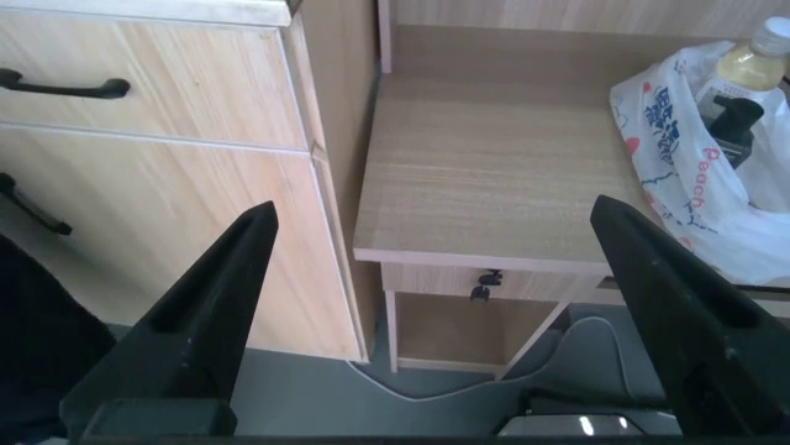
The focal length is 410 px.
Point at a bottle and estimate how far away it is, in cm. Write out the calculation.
Location: (749, 72)
Edges: (731, 49), (767, 93)
Size in the image = √((767 − 731)² + (93 − 49)²) = 57 px
Physical size ≈ 6.0 cm
Distance from the camera = focal length × physical size / size in the image = 410 × 6.0 / 57 = 43.2 cm
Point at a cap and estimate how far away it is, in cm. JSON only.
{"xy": [769, 45], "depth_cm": 41.2}
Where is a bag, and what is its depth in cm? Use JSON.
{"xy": [700, 195], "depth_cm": 41.6}
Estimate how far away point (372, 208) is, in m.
0.494
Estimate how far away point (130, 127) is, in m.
0.405
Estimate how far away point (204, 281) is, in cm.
9.6
